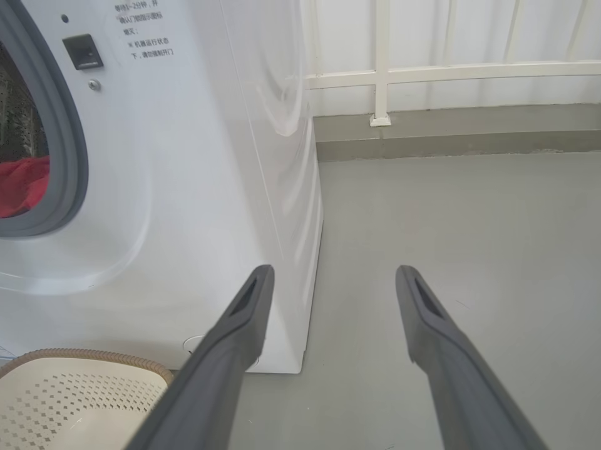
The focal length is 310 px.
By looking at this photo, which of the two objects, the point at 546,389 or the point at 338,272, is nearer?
the point at 546,389

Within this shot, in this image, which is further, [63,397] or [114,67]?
[63,397]

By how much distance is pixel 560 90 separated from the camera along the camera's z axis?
1.06m

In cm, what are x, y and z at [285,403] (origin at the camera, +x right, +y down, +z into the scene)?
(-2.4, 27.7, 45.9)

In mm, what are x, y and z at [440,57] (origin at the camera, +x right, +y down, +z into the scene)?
(472, -569, 1042)

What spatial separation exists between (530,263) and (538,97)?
2.750ft

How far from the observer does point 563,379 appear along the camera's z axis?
1.361 feet

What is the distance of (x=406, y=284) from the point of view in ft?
0.31

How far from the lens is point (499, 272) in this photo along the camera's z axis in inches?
23.57

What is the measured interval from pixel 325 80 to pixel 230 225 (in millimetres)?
956

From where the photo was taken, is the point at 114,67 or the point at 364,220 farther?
the point at 364,220

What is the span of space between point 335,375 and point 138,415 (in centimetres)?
31.1

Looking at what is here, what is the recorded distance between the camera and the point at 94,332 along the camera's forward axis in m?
0.45

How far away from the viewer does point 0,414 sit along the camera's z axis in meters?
0.40

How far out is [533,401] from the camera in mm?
399

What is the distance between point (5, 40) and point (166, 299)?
0.27m

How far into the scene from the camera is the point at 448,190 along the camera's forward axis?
2.821 feet

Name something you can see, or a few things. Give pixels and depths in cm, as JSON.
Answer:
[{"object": "white railing", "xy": [487, 69], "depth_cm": 99.2}, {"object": "grey rubber seal", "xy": [71, 155], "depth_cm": 29.0}]
